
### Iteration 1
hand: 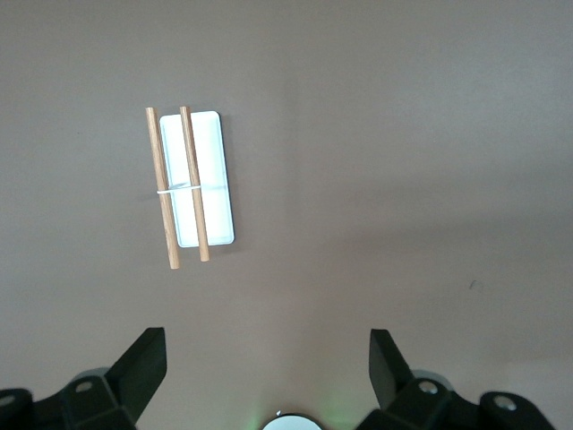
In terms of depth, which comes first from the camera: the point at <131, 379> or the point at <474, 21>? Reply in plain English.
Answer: The point at <131, 379> is the nearer one.
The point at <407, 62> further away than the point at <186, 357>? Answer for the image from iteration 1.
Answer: No

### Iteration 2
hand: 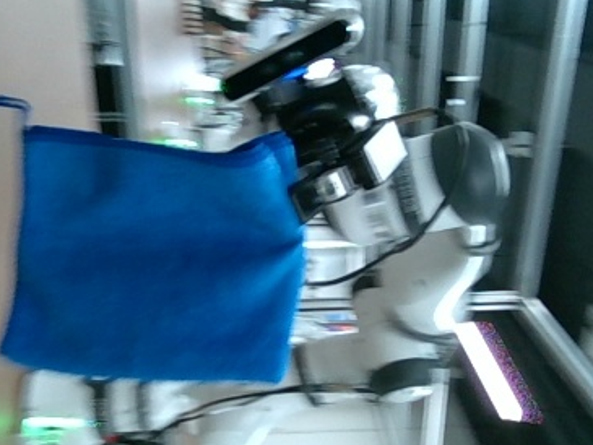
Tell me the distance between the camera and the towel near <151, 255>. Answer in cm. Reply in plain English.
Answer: That's 36.6 cm.
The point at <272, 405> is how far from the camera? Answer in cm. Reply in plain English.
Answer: 95.3 cm from the camera.

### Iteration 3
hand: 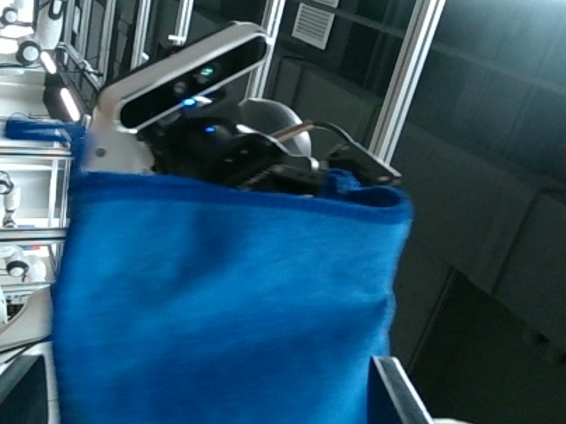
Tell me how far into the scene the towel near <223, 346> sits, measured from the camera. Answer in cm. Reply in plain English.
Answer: That's 19.4 cm.
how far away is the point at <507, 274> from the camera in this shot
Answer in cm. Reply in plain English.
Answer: I'd say 259.9 cm.
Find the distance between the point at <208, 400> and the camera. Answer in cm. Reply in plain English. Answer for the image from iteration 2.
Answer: 103.2 cm.
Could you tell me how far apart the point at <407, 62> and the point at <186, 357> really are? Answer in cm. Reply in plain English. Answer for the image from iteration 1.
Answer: roughly 69.9 cm
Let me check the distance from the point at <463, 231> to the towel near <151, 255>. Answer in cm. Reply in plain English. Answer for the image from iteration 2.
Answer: Looks like 42.5 cm.
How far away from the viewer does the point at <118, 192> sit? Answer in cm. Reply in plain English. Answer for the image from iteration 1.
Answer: It's roughly 64.6 cm from the lens.
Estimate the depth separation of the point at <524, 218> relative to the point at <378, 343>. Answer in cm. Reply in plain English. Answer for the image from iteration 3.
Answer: That's about 228.2 cm.
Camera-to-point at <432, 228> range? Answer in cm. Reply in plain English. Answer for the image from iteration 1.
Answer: 64.7 cm from the camera.
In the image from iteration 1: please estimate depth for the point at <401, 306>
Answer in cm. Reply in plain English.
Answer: About 67.5 cm from the camera.
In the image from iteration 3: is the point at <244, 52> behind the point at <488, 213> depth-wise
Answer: No
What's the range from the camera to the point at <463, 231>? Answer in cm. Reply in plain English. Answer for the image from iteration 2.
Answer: Somewhere near 69.6 cm.
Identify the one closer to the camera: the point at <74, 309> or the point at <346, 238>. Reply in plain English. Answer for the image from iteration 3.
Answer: The point at <74, 309> is in front.
